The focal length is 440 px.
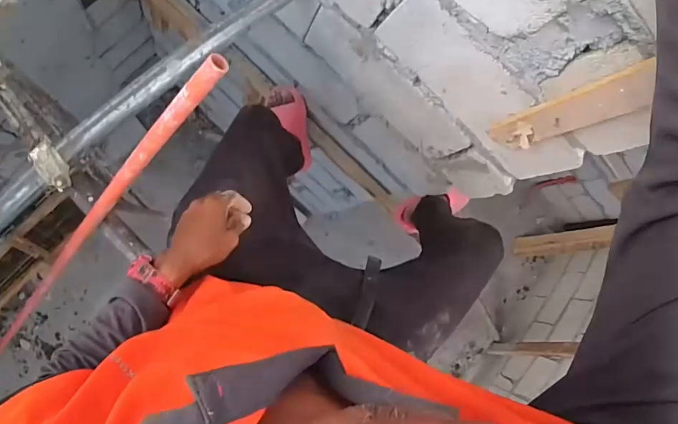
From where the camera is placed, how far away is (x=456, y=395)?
0.907ft

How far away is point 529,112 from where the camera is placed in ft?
2.064

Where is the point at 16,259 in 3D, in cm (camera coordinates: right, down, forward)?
(-167.5, 32.0, 188.0)

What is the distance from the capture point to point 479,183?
3.093ft

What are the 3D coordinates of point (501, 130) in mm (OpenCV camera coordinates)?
(273, -129, 696)

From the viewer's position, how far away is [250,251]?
68.4 centimetres

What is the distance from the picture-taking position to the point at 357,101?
1002mm

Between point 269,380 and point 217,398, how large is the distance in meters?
0.041

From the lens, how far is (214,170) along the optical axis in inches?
29.30

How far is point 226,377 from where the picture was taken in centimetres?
20.5

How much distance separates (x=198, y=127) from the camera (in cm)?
237.2

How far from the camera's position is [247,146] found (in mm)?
766

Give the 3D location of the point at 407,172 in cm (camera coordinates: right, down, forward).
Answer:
(18.6, -10.5, 118.4)
